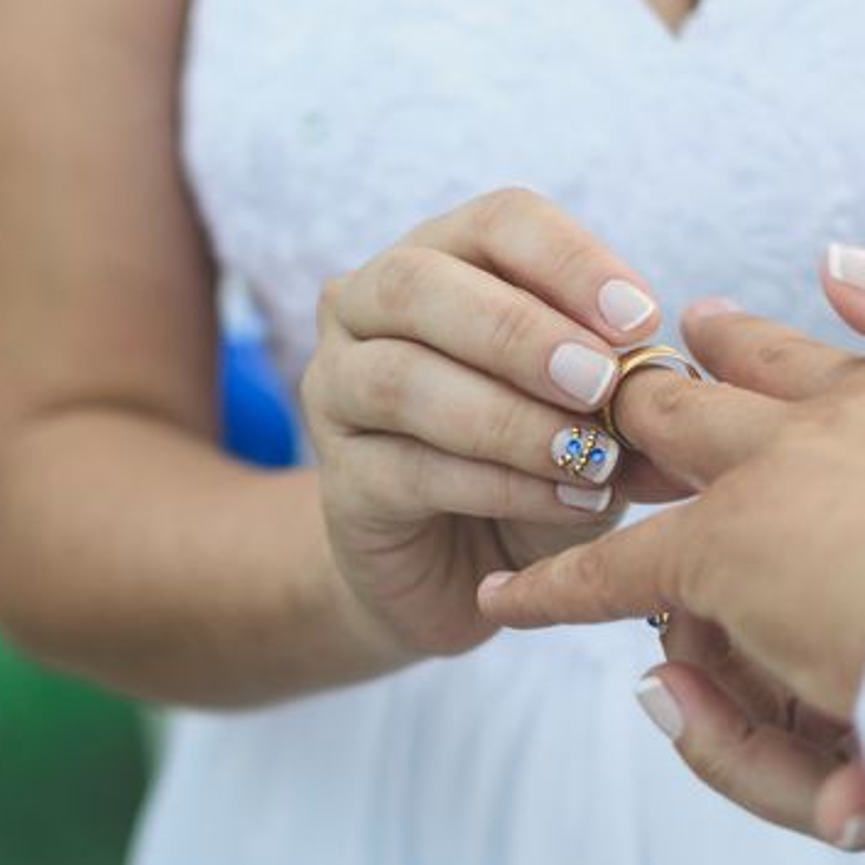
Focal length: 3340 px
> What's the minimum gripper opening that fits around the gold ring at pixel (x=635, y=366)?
2 centimeters
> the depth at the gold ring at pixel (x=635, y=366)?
Maybe 69 centimeters.
